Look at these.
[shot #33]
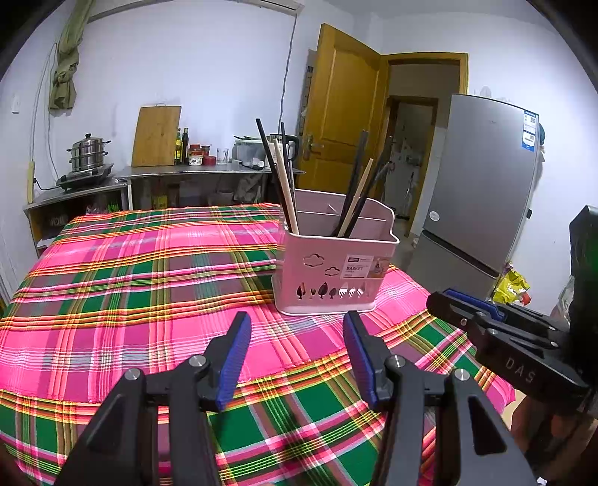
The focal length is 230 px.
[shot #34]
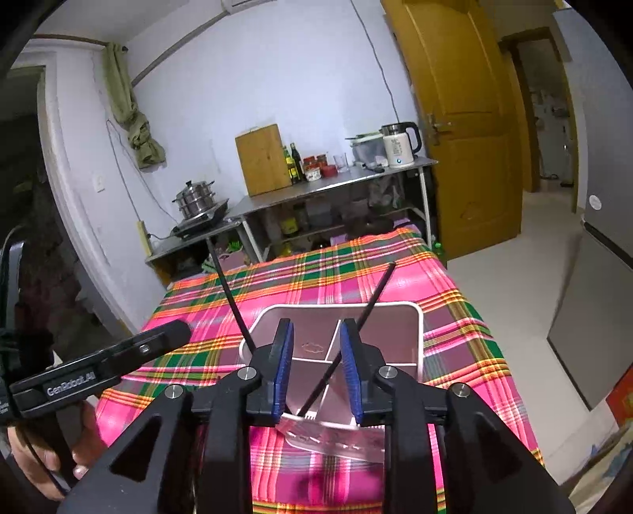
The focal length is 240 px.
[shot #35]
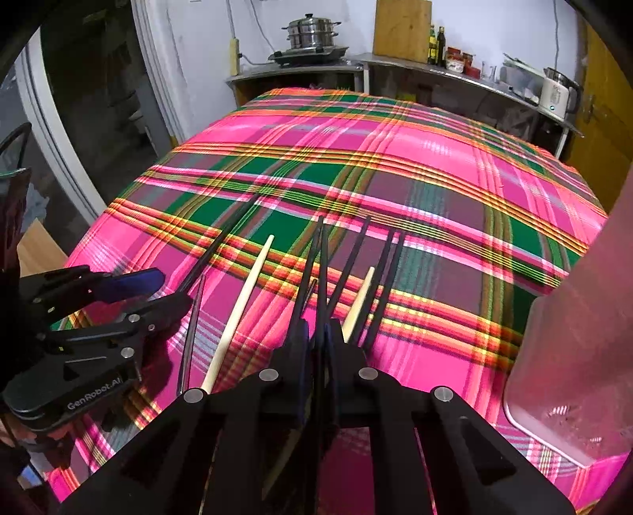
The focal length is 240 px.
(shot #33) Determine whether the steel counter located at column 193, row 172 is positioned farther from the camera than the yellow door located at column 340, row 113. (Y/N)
N

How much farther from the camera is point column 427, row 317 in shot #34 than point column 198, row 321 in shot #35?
7.0 in

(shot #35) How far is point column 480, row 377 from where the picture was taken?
approximately 4.0 in

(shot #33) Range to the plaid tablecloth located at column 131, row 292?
approximately 10.3 in

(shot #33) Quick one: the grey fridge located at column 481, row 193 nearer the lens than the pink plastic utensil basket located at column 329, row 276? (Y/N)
N

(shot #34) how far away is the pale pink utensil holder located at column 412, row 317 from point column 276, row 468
approximately 8.7 in

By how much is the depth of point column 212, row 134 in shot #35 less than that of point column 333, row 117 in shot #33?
44.6 in

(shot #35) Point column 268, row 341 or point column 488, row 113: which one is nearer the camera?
point column 268, row 341

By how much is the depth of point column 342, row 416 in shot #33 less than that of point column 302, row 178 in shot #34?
53.2 in

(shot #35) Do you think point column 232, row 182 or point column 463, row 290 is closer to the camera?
point column 463, row 290

